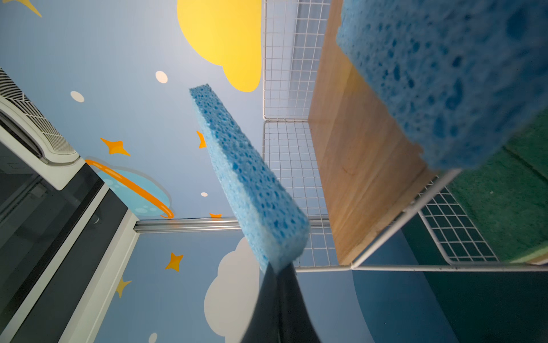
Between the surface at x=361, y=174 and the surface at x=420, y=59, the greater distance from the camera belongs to the surface at x=361, y=174.
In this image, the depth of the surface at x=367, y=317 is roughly 563 millimeters.
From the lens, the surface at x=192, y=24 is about 306 millimeters away.
